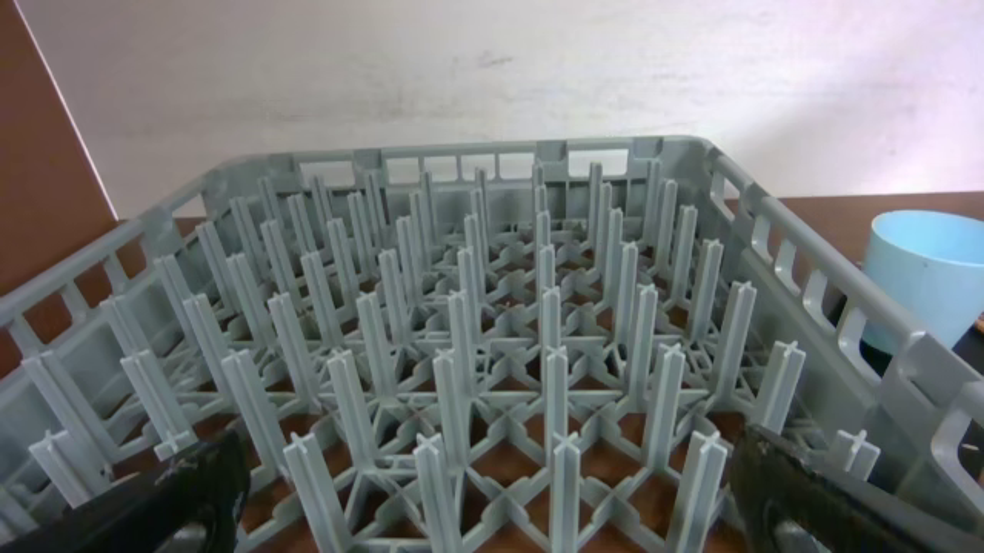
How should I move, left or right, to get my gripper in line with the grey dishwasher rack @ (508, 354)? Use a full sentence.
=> Aligning the TCP with the grey dishwasher rack @ (508, 354) requires a shift to the right.
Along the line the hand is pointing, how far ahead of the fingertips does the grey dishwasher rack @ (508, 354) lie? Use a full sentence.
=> Moving straight along its axis, the tool tip reaches the level of the grey dishwasher rack @ (508, 354) after 0.214m.
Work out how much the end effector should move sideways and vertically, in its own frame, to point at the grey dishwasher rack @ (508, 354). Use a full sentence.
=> The alignment correction needed for the grey dishwasher rack @ (508, 354) in gripper coordinates is 0.010m right and 0.126m down.
